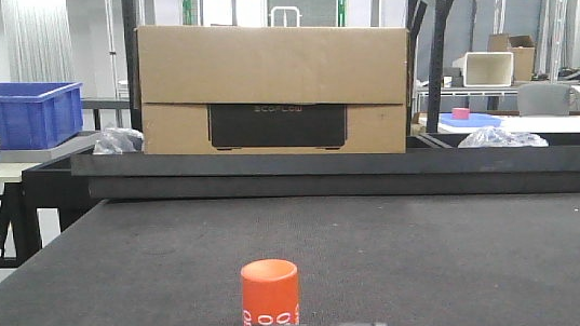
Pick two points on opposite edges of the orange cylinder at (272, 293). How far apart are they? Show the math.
Physical span ≈ 4.6 cm
Edge pixels: (241, 295), (300, 293)
Apparent span = √((300 - 241)² + (295 - 293)²) = 59 px
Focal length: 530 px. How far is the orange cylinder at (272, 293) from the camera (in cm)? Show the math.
Depth = focal length × physical span / apparent span = 530 × 4.6 / 59 = 41.3 cm
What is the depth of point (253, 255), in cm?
65.9
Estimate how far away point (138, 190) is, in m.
0.890
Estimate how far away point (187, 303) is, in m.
0.527
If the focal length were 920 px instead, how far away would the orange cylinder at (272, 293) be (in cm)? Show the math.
Depth = focal length × physical span / apparent span = 920 × 4.6 / 59 = 71.7 cm
